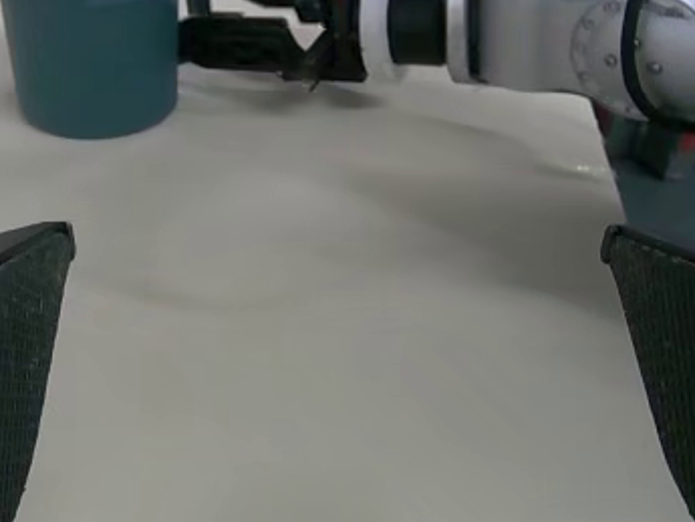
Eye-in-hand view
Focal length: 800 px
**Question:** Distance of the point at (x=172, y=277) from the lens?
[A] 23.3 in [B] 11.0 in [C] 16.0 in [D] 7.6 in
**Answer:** B

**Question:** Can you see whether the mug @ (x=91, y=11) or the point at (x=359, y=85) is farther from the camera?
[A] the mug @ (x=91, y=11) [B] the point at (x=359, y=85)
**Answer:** B

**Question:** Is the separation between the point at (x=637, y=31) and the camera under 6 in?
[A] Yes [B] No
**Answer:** B

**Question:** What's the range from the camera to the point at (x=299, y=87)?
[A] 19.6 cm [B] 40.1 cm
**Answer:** B

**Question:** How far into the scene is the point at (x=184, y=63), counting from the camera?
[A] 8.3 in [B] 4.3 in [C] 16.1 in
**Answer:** C

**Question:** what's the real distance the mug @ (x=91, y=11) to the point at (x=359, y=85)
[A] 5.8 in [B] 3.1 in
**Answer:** A

